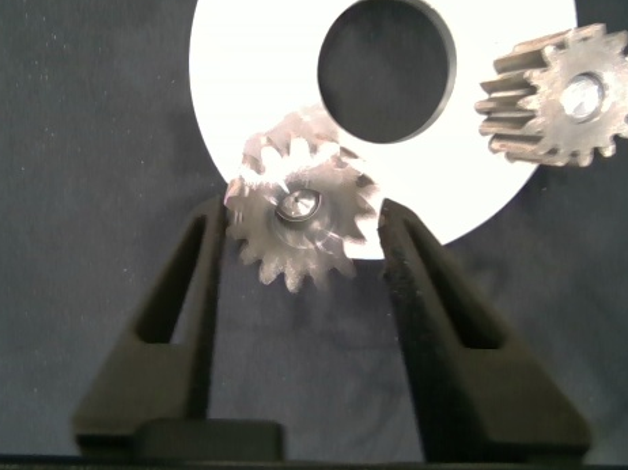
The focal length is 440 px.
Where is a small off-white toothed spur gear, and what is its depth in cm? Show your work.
Pixel: (560, 103)
Edge pixels: (547, 37), (582, 164)
Size in the image = sqrt((582 - 547)^2 + (164 - 37)^2) = 132 px
Real size ≈ 4.0 cm
Depth = focal length * real size / size in the image = 440 * 4.0 / 132 = 13.3 cm
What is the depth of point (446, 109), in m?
0.161
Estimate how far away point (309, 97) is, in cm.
15.5
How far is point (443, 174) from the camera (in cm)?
16.6
